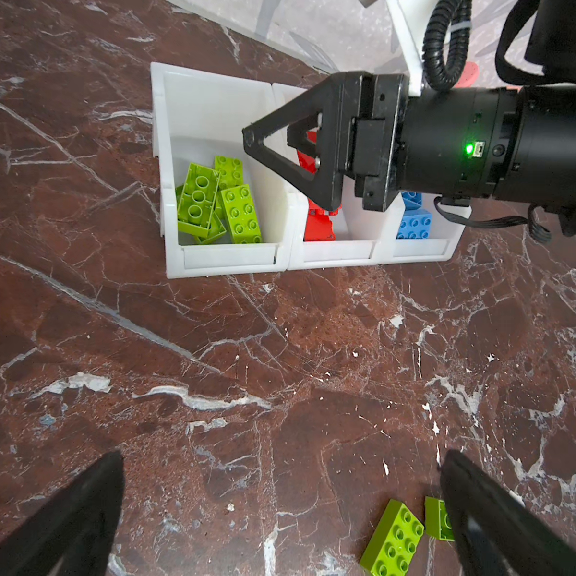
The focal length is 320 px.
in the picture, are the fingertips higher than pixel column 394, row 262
No.
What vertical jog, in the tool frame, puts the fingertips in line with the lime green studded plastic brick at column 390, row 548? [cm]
Shift 24.4 centimetres down.
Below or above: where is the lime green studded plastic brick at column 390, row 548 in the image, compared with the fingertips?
The lime green studded plastic brick at column 390, row 548 appears below the fingertips in the image.
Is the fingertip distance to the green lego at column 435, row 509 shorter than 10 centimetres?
No.
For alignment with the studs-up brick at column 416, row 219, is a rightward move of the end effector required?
Yes.
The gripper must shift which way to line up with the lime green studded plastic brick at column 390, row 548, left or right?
Confirmed: right.
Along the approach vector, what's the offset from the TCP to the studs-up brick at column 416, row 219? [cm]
32.5 centimetres more.
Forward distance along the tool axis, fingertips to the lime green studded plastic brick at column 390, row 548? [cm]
About 10.0 centimetres, forward only.
